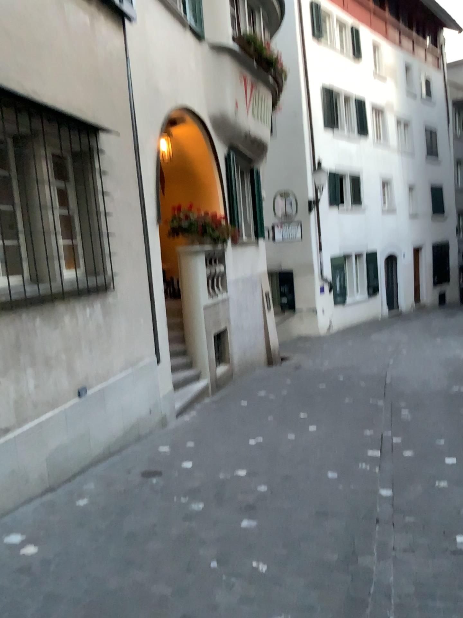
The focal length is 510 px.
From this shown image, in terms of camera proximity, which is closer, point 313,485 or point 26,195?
point 26,195

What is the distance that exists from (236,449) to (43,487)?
1806mm

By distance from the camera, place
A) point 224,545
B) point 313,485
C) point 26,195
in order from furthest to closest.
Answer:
1. point 313,485
2. point 26,195
3. point 224,545

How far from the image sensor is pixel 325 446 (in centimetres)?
488

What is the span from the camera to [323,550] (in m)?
2.93

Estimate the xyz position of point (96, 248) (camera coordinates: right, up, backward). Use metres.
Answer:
(-1.25, 0.50, -4.80)

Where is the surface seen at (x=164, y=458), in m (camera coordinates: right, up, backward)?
(-0.60, -1.42, -4.68)

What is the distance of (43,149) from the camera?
3992 mm

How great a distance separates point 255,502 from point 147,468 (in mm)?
1172

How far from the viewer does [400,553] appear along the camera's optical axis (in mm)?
2871

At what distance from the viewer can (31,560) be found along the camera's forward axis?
283cm

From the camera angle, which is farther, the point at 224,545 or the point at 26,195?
the point at 26,195

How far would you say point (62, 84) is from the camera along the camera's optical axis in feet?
14.3

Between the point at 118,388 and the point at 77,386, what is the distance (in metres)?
0.71

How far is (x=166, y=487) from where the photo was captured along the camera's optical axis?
13.0 ft

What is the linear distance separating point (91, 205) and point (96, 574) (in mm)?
3161

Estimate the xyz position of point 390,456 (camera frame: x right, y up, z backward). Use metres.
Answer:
(1.42, -1.36, -4.54)

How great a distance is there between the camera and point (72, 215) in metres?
4.42

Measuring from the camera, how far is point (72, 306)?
14.1 ft

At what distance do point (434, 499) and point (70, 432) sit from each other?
2.80 m

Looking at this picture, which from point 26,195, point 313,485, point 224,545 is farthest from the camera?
point 313,485

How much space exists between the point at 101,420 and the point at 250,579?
2.43 metres
